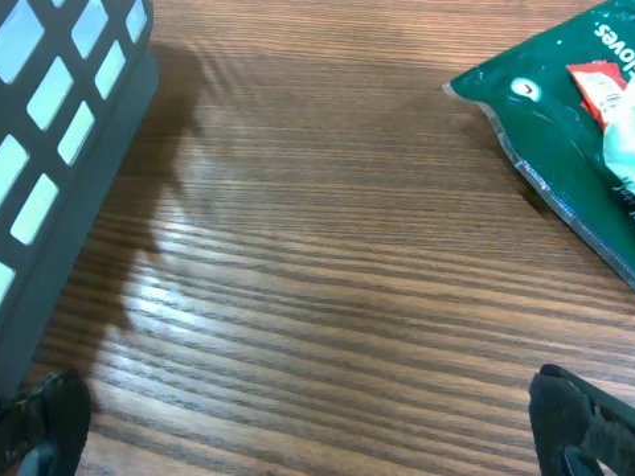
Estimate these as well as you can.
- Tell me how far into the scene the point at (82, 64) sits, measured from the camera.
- Close to 167mm.
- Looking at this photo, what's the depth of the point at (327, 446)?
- The point at (327, 446) sits about 167mm away.
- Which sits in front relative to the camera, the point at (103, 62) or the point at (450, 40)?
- I'd say the point at (103, 62).
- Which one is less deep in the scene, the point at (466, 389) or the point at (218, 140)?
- The nearer one is the point at (466, 389).
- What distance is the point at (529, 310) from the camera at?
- That's 186mm.
